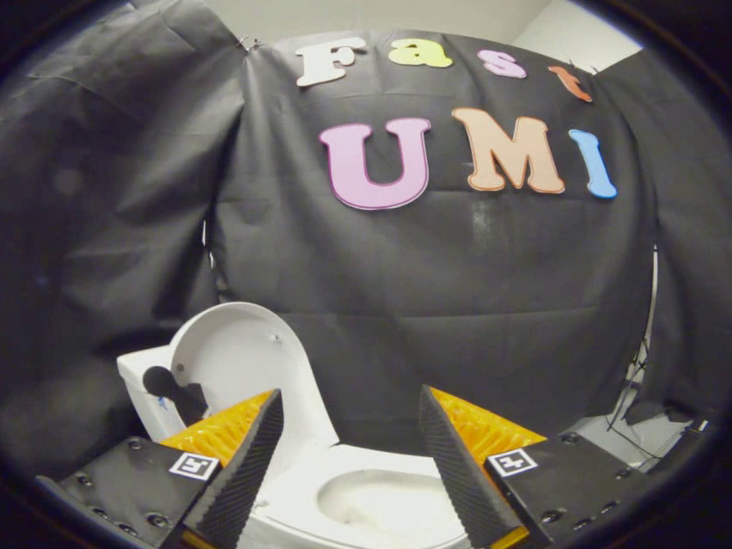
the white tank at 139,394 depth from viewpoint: 27.4 centimetres.
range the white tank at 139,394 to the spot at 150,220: 46.7 centimetres.
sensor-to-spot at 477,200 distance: 69.1 centimetres.
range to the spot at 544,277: 68.0 centimetres.
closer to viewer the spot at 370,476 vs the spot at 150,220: The spot at 370,476.
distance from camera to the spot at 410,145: 69.4 centimetres.
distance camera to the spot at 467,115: 65.9 centimetres.
